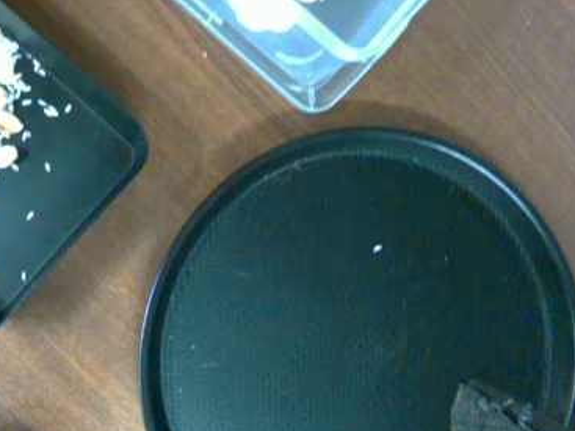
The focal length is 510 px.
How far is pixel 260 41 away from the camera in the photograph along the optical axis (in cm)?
40.2

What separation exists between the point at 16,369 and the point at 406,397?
1.007ft

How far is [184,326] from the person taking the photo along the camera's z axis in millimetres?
378

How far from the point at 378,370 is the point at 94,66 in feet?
1.073

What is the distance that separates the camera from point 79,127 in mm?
361

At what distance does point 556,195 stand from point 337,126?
208 mm

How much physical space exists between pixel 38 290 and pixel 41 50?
0.572 ft

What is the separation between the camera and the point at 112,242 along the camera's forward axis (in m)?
0.368

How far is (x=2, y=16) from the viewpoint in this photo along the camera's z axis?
1.115 ft

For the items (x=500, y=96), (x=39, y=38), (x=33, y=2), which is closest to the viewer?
(x=39, y=38)

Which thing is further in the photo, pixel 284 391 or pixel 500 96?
pixel 500 96

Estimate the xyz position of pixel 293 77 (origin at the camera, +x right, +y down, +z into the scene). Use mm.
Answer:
(3, -109, 410)

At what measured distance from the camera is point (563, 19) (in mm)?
494

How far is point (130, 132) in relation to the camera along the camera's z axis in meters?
0.365

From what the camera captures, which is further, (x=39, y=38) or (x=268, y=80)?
(x=268, y=80)

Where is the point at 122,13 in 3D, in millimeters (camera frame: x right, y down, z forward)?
(-126, -156, 380)

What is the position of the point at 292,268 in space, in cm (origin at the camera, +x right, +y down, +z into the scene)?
(0.2, 4.2, 40.6)

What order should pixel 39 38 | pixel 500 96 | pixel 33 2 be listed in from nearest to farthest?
pixel 39 38 → pixel 33 2 → pixel 500 96

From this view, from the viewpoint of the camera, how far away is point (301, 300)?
40.7 centimetres

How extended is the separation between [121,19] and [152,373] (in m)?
0.270

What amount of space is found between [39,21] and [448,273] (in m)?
0.381

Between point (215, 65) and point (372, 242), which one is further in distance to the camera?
point (372, 242)

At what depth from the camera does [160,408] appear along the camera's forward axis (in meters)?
0.367
